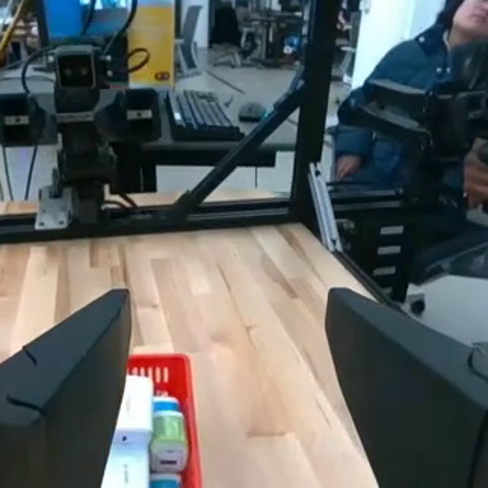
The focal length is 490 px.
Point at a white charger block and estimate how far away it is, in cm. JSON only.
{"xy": [133, 425], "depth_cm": 33.8}
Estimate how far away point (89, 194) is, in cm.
75.2
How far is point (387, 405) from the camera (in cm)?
8.0
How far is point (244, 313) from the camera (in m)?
0.592
